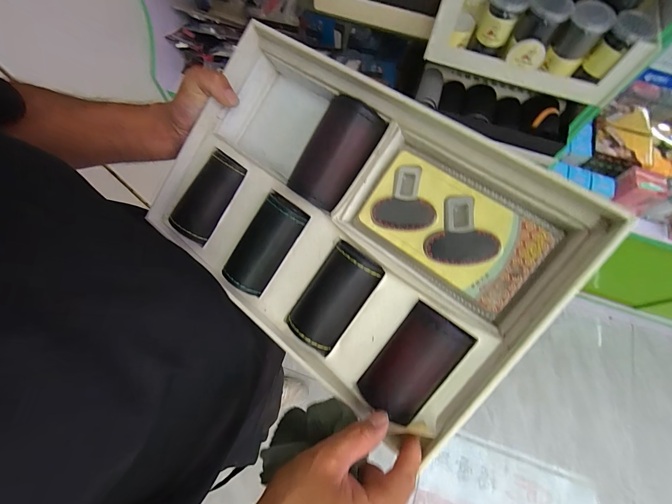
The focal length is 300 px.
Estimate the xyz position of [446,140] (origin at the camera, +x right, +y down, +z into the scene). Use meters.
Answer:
(0.101, -0.102, 0.275)

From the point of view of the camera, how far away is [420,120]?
0.913 feet

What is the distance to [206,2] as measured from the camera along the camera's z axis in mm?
902

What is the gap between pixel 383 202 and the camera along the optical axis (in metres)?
0.307

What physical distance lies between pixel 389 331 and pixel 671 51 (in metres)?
0.825

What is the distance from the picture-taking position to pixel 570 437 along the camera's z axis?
3.772ft

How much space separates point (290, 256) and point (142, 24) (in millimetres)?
989

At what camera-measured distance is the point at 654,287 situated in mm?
1106

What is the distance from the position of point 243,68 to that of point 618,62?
680 millimetres

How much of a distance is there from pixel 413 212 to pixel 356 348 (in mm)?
146

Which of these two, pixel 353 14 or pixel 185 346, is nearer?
pixel 185 346

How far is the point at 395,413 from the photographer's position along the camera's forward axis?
27.4cm

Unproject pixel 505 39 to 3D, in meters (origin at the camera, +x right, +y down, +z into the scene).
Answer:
(0.341, -0.428, 0.606)

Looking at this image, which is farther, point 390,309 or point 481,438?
point 481,438

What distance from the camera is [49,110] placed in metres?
0.329

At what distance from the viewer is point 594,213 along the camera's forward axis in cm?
23.9

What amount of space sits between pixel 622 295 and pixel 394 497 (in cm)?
148.9

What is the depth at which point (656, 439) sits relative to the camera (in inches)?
45.28

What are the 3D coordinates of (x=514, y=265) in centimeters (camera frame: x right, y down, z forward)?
(15.8, 1.2, 26.6)

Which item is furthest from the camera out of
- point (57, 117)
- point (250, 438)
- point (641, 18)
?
point (641, 18)

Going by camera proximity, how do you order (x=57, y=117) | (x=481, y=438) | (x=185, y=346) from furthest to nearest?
(x=481, y=438), (x=57, y=117), (x=185, y=346)

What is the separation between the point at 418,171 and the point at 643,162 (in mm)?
971
